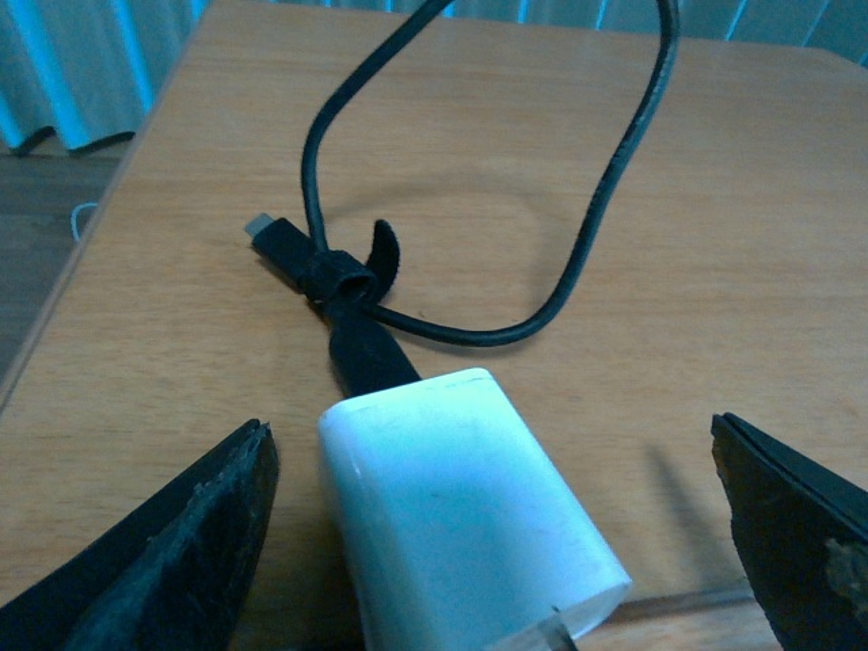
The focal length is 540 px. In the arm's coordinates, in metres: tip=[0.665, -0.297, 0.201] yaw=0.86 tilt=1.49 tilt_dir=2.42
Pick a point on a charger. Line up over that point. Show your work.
Charger: at (461, 521)
Where the gripper would land: (481, 447)
Error right in the image: about -0.005 m
Error up in the image: about -0.019 m
Image right, in the arm's axes = (cos(yaw), sin(yaw)) = (cos(0.86), sin(0.86)) = (0.652, 0.758)
Image up, in the arm's axes = (-sin(yaw), cos(yaw)) = (-0.758, 0.652)
Move = error right * image right + error up * image up = -0.005 * (0.652, 0.758) + (-0.019) * (-0.758, 0.652) = (0.011, -0.016) m
Goal = tip + move = (0.665, -0.297) + (0.011, -0.016) = (0.676, -0.313) m
Length of the move = sqrt(0.011^2 + (-0.016)^2) = 0.019 m
Lined up already (within 0.02 m)? 0.019 < 0.02, so yes
